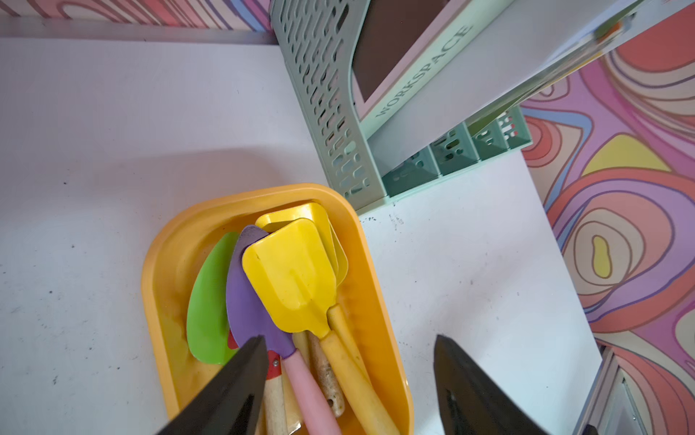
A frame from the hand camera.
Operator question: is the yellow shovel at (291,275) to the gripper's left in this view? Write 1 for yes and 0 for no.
1
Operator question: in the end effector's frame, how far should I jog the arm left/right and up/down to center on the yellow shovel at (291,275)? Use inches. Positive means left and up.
+2.0, -2.3
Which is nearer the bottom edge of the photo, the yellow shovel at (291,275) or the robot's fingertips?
the robot's fingertips
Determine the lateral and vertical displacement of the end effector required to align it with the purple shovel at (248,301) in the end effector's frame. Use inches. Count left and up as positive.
+3.2, -2.3
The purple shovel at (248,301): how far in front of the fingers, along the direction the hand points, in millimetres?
81
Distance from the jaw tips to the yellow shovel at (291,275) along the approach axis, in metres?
0.112
